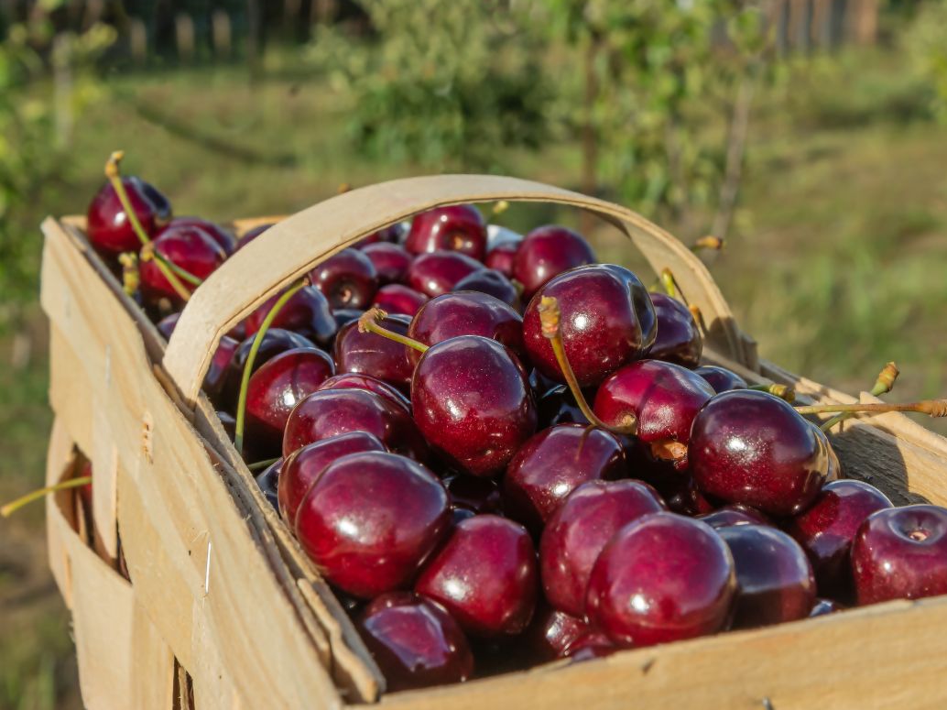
far object the cherry stem at (255, 353) vs the cherry at (372, 521) - the cherry stem
far object the spot at pixel (453, 218) vs the spot at pixel (583, 342) - the spot at pixel (453, 218)
distance from camera to the spot at pixel (527, 502) - 34 centimetres
the cherry stem at (255, 353) to the cherry at (372, 521) straight line - 9 centimetres
the spot at pixel (837, 499) range from camera - 34 centimetres
